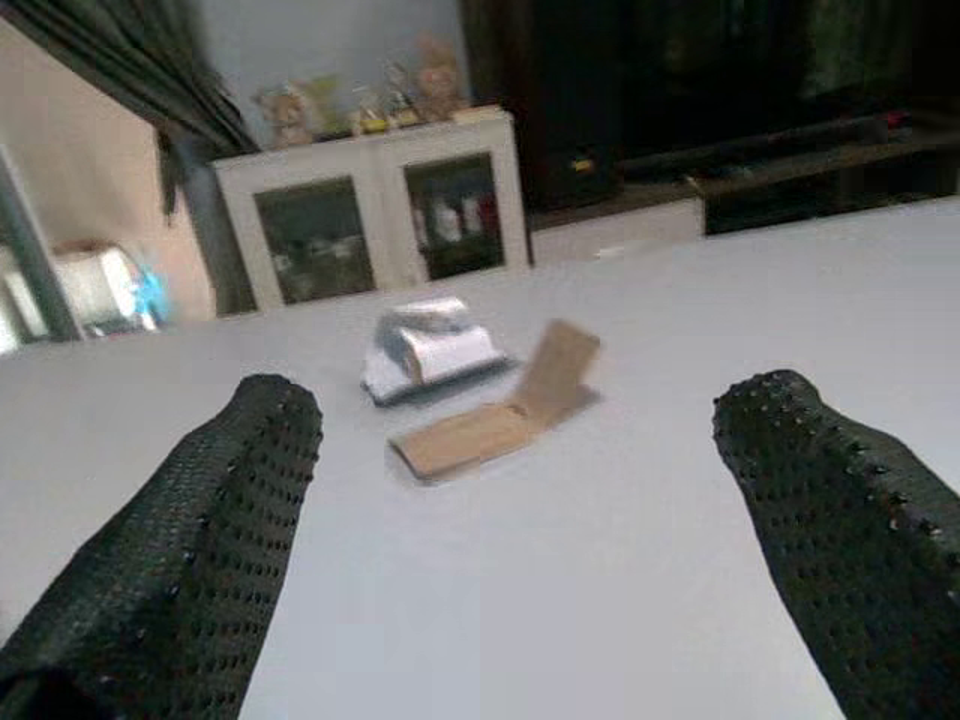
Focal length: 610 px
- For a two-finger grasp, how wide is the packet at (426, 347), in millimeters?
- Looks like 65 millimeters.
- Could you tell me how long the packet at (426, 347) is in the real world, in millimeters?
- I'd put the packet at (426, 347) at 94 millimeters.
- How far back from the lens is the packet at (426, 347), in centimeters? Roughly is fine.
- The camera is 43 centimeters from the packet at (426, 347).
